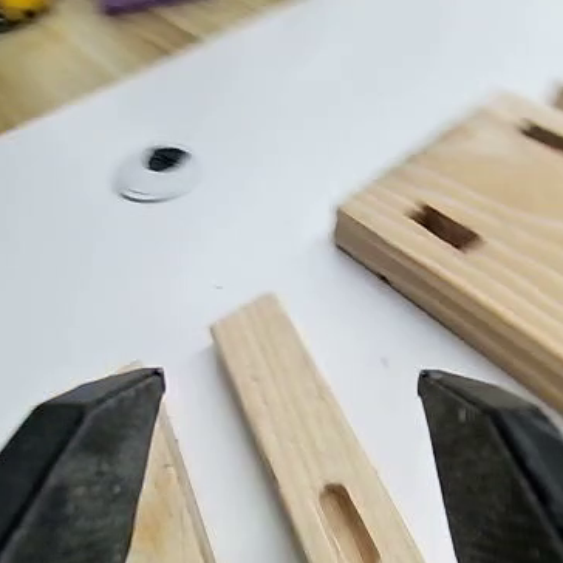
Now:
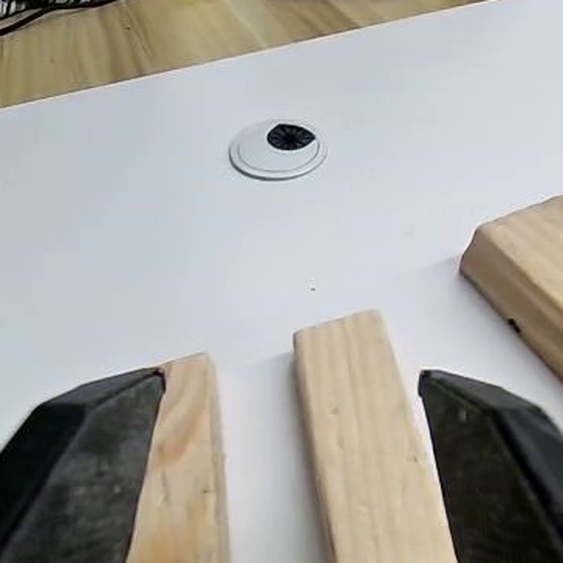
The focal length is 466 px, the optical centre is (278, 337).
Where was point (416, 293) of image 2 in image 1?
[303, 269]
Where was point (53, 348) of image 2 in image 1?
[3, 398]
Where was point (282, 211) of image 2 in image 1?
[176, 226]
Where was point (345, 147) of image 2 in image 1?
[214, 158]
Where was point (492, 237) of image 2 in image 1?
[348, 211]
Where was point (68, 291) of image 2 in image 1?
[2, 345]
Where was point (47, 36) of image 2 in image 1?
out of view
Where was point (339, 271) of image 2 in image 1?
[237, 267]
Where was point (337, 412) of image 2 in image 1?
[257, 379]
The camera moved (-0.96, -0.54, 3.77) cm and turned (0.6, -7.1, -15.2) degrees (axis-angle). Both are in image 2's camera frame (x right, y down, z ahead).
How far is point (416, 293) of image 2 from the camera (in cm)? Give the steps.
Same point in image 1: (303, 269)
Lens distortion: small
Without the rotation = (303, 269) rotated by (-0.6, 7.1, 15.2) degrees = (378, 290)
Parallax in x = 378 - 416 = -38 px
Pixels from centre = 378 - 278 = 100 px
Depth = (focal length * move right - pixels from centre * move ahead) / parallax = (466 * (-0.96) - 100 * 3.77) / (-38) = (-447.36 - 377) / (-38) = -824.36 / (-38) = 21.7 cm
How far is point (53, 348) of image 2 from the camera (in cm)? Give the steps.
Same point in image 1: (3, 398)
Lens distortion: small
Without the rotation = (3, 398) rotated by (-0.6, 7.1, 15.2) degrees = (69, 337)
Parallax in x = 69 - 53 = 16 px
Pixels from centre = 69 - 278 = -209 px
Depth = (focal length * move right - pixels from centre * move ahead) / parallax = (466 * (-0.96) - (-209) * 3.77) / 16 = (-447.36 - (-787.93)) / 16 = 340.57 / 16 = 21.3 cm
